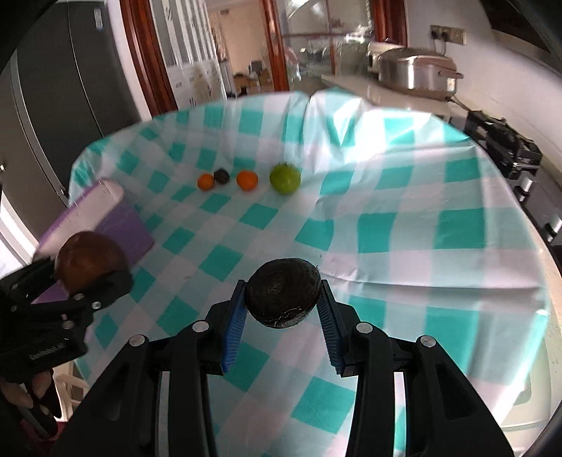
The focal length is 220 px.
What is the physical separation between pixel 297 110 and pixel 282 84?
0.944 m

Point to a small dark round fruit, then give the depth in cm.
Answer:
(282, 302), 10.2 cm

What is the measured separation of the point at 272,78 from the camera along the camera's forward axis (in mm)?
1057

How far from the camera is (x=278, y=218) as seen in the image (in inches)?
15.07

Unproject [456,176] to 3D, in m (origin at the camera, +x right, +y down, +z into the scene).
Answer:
(0.226, -0.075, 0.209)

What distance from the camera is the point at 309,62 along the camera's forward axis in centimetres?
192.3

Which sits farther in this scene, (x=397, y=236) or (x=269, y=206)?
(x=269, y=206)

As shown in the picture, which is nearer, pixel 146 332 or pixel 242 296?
pixel 242 296

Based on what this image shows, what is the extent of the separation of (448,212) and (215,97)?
292.0cm

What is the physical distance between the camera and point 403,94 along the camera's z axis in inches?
24.13

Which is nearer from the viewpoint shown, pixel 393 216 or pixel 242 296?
pixel 242 296

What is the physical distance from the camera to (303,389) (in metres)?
0.195

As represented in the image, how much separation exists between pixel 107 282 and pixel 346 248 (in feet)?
0.934

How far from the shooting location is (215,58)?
2.354m

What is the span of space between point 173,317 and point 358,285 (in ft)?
0.861

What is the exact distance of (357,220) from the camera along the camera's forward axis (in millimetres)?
287

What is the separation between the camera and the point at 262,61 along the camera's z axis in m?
4.271

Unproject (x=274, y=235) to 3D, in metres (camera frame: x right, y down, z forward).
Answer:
(-0.012, 0.002, 0.356)
